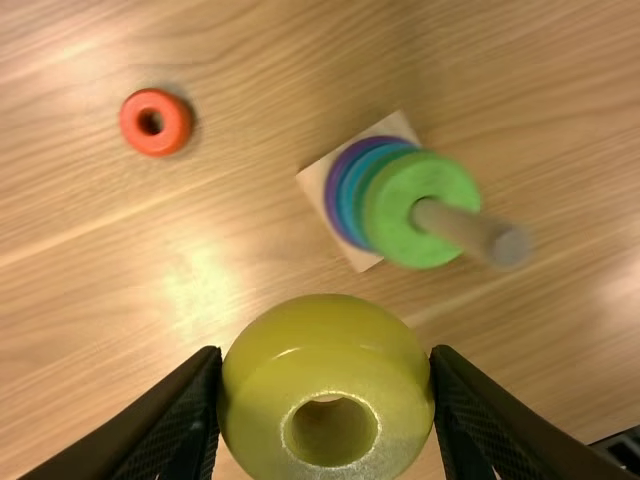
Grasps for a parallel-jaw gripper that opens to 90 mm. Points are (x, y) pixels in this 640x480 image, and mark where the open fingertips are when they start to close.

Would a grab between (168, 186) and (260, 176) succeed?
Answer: No

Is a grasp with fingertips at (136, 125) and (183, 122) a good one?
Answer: No

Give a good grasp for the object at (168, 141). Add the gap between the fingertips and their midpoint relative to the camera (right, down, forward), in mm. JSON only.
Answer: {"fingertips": [[153, 171], [167, 74]], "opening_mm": 65, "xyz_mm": [-110, -77, 262]}

